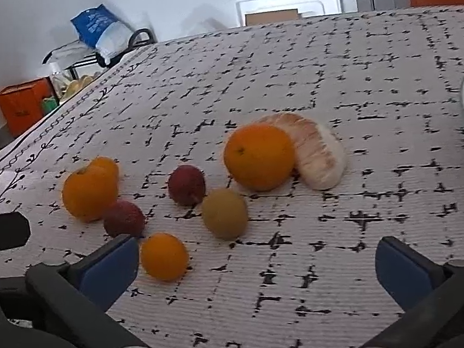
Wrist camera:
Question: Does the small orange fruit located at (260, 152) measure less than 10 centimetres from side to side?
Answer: yes

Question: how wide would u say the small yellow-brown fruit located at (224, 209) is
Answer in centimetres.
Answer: 2.5

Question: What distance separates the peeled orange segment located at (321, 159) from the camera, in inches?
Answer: 9.5

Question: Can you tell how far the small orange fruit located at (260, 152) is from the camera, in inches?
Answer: 9.2

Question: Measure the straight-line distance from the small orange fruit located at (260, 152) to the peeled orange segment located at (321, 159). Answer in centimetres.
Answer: 3.7

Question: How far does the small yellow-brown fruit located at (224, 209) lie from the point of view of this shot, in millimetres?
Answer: 214

